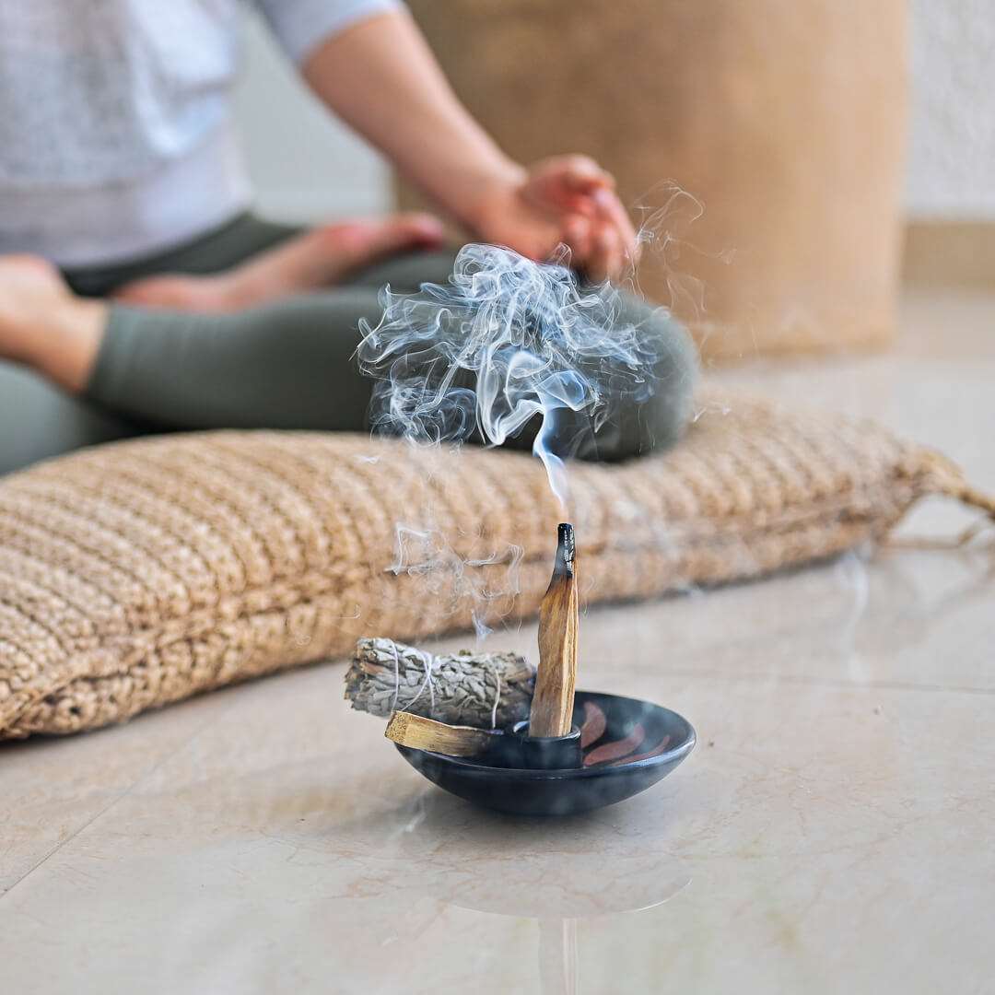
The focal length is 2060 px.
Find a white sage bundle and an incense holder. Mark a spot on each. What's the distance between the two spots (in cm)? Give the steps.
White sage bundle: pixel (438, 684), depth ~ 90.1 cm
Incense holder: pixel (582, 784), depth ~ 85.6 cm
Difference across the image ~ 7.1 cm
Depth difference = 90.1 - 85.6 = 4.5 cm
Distance = sqrt(difference across the image**2 + depth difference**2) = sqrt(7.1**2 + 4.5**2) = 8.4 cm
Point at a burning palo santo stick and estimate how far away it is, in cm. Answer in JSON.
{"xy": [558, 646], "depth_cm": 87.4}
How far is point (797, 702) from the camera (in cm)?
103.1
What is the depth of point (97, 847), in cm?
89.6
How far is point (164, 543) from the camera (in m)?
1.085
